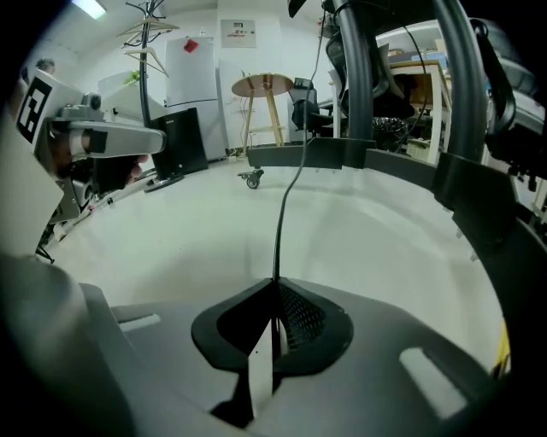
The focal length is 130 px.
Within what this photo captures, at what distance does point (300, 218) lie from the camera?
0.240 m

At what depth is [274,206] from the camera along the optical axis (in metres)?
0.291

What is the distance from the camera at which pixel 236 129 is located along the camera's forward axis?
1493 millimetres

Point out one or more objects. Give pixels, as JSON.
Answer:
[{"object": "black cable", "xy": [279, 230]}]

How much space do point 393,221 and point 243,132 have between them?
188.2cm

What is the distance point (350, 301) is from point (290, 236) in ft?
0.399

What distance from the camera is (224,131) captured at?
4.758 ft

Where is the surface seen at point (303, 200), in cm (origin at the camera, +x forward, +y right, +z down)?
(30.7, 7.2, -4.0)

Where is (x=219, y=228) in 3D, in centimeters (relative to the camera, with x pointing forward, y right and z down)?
(23.6, -10.6, 2.3)

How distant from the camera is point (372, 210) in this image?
0.240 meters

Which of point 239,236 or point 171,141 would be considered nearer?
point 239,236

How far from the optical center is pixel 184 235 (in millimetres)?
221

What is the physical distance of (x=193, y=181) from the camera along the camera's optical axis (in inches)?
25.14

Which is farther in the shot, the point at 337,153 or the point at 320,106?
the point at 320,106

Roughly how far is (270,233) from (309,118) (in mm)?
1701

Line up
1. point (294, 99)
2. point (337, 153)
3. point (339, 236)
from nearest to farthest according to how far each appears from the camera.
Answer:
point (339, 236), point (337, 153), point (294, 99)

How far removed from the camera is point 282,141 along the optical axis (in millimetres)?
1232

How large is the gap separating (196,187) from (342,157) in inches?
22.29
